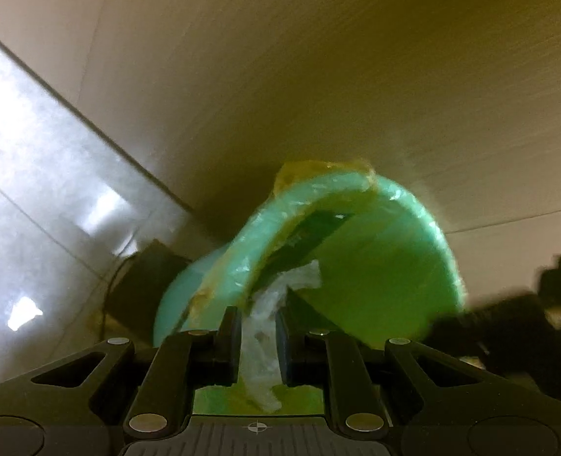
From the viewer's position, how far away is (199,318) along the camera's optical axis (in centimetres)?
21.6

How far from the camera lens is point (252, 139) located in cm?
39.0

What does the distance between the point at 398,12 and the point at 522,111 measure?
11.4cm

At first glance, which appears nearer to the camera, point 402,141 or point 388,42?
point 388,42

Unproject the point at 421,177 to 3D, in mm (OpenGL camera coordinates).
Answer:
(132, 46, -324)

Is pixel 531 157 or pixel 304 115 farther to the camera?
pixel 304 115

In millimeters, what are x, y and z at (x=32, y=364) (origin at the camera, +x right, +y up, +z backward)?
(-388, -218, -457)

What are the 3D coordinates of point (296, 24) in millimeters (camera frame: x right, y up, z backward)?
(14, 152, -247)

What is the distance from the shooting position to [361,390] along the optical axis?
71mm

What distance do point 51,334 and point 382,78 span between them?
0.569m

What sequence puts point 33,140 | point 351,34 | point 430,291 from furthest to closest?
point 33,140 → point 430,291 → point 351,34

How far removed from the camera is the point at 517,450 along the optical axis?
45 mm

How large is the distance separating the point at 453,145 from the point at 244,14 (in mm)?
200

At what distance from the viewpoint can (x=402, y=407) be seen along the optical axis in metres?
0.076

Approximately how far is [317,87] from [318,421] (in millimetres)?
279

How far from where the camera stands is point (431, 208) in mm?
351

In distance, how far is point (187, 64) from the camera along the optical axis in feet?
1.096

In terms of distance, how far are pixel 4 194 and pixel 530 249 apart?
71.7 cm

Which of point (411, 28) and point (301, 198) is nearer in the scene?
point (411, 28)

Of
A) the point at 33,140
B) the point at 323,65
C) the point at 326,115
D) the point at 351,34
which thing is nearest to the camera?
the point at 351,34

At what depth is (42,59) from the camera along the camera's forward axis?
1.438ft

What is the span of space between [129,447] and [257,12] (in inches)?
11.27

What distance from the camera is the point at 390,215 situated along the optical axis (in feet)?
1.114
